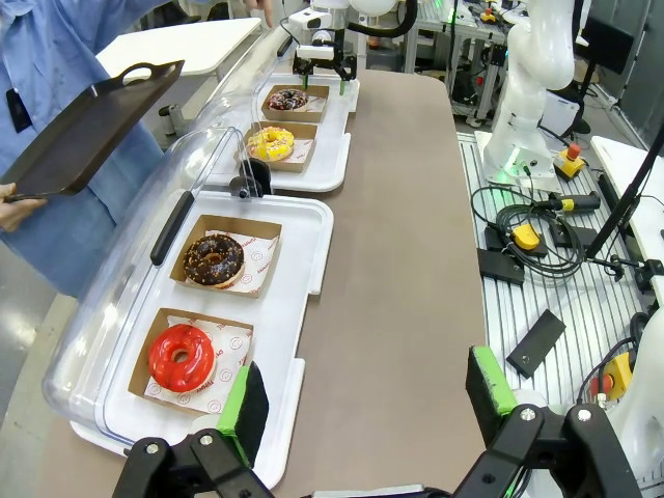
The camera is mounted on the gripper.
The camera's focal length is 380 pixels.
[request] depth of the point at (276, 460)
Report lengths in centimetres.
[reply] Close to 37.6 centimeters.
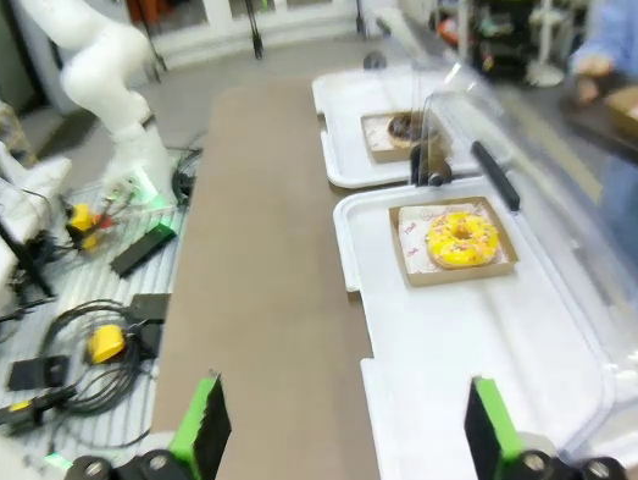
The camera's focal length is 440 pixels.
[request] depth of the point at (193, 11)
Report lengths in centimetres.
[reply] Close to 356.5 centimeters.
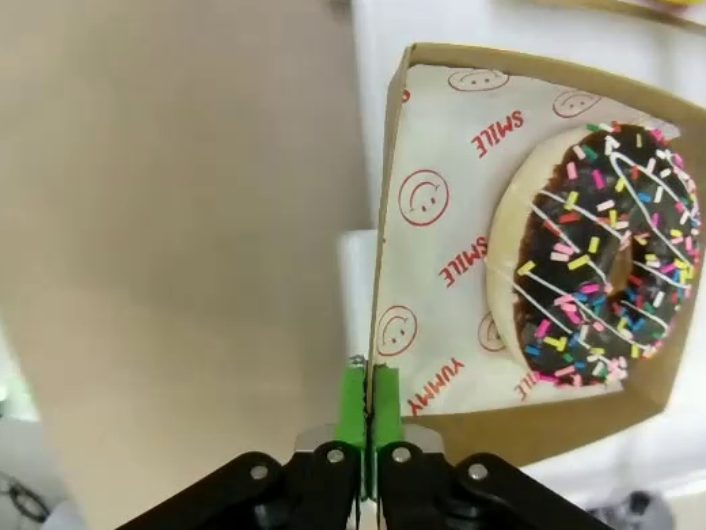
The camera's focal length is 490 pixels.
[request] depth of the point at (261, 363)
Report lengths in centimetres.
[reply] Close to 26.2 centimeters.
